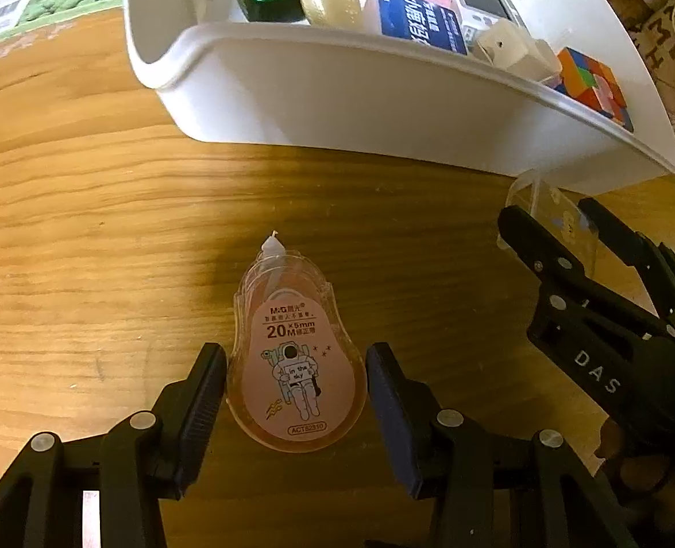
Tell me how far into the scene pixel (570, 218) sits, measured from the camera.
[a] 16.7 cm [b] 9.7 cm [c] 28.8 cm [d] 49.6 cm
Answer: a
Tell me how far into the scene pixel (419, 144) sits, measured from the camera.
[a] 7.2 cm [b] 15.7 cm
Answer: b
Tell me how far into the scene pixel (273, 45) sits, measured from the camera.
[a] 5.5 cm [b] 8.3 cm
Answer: b
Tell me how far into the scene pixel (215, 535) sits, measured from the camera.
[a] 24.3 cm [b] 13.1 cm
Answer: b
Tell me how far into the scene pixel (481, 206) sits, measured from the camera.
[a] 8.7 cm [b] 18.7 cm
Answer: b
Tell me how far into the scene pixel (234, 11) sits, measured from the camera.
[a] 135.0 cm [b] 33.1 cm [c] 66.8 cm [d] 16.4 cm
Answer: d
